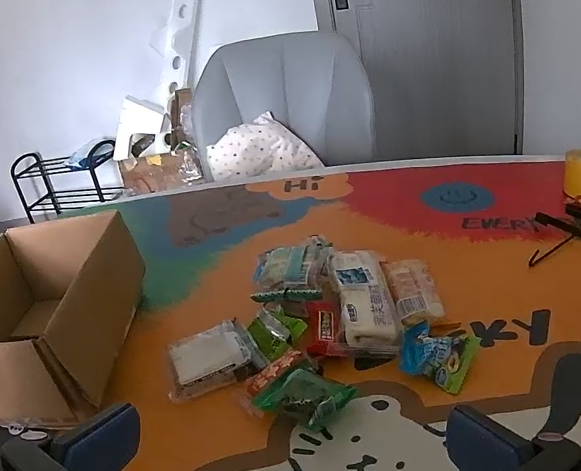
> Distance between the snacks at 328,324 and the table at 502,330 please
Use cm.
14.8 cm
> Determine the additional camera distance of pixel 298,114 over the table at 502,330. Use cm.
87.1 cm
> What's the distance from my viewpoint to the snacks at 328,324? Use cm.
38.9 cm
